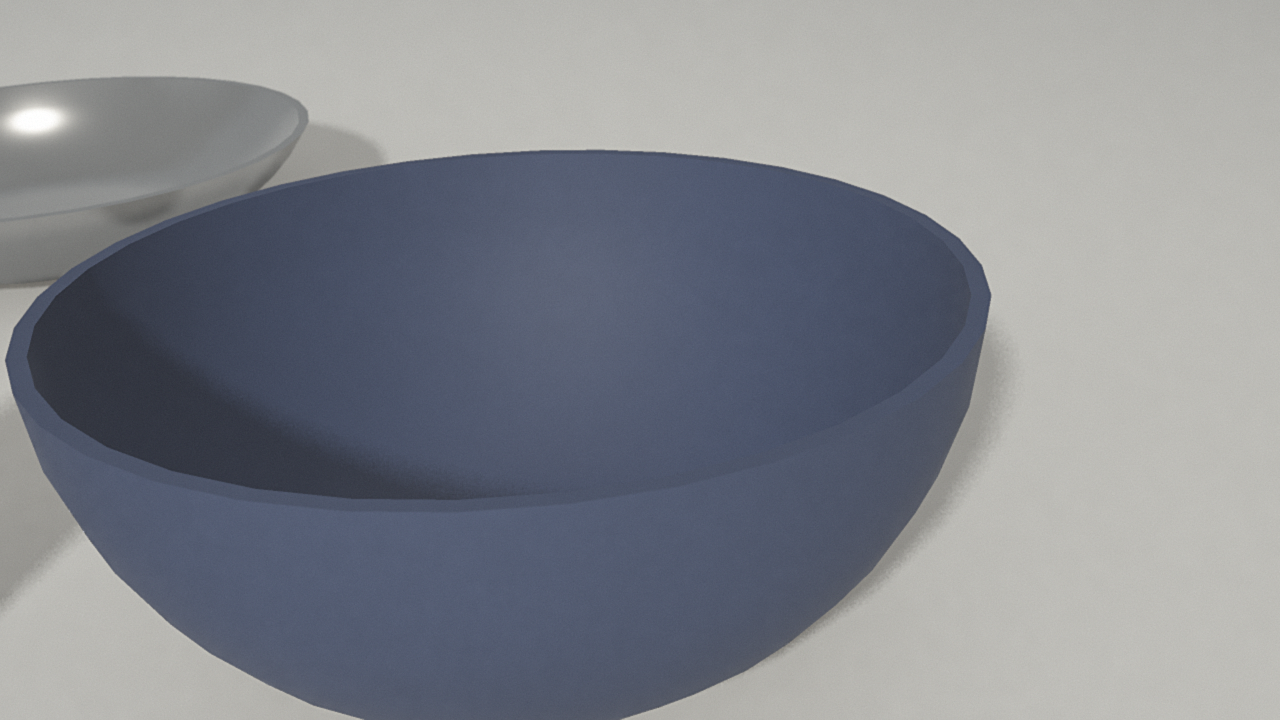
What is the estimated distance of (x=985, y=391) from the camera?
0.349 metres

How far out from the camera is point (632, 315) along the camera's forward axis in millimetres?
316

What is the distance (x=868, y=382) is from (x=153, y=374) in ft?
0.414

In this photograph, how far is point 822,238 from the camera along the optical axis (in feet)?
0.961

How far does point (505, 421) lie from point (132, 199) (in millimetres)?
146

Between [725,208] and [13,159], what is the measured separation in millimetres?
306

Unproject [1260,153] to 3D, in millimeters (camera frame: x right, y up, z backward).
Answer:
(202, 67, -507)

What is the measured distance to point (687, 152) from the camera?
53.3cm

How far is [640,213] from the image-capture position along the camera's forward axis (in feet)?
1.033

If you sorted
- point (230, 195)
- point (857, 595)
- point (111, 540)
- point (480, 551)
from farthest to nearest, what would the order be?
point (230, 195) > point (857, 595) > point (111, 540) > point (480, 551)

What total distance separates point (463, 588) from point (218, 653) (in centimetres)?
5.0

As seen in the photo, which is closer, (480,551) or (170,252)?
(480,551)

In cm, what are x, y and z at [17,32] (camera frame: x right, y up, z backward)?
(-30.8, 16.2, -77.2)

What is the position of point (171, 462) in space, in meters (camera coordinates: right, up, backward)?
(-0.081, -0.018, -0.269)

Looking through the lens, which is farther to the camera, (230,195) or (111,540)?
(230,195)

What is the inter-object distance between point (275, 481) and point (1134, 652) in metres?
0.153

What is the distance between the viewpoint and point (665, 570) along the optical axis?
0.621ft

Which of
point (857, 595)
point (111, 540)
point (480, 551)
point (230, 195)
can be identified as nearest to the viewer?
point (480, 551)

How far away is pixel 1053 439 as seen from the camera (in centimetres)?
32.6

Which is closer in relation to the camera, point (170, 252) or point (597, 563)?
point (597, 563)

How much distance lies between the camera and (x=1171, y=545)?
0.285m

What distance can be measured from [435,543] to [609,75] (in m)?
0.480

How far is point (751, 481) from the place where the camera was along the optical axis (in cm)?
18.8
